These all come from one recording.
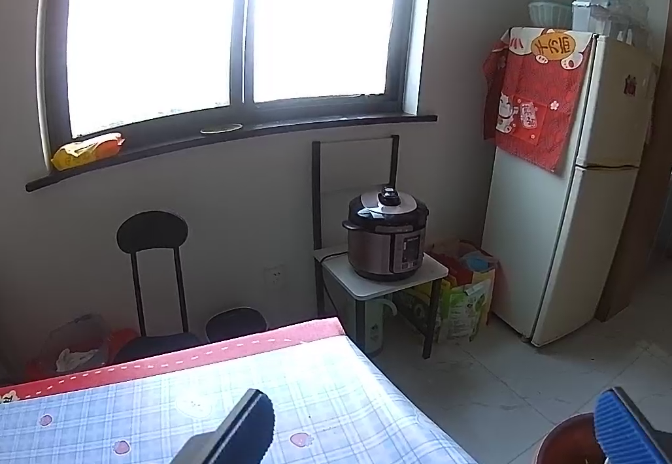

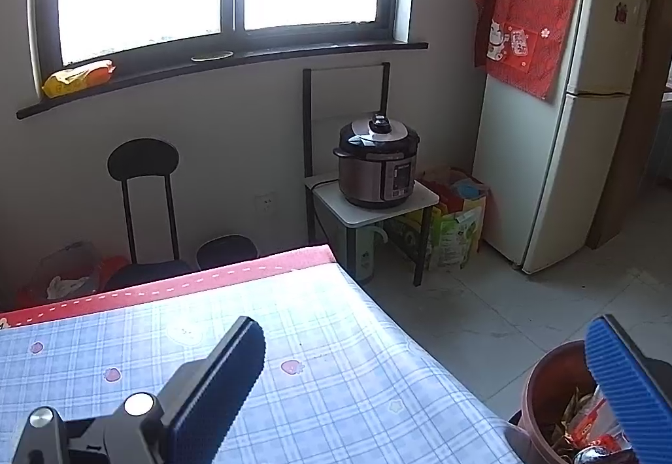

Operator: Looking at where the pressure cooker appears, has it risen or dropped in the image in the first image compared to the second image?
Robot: dropped
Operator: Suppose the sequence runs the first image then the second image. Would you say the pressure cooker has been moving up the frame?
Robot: yes
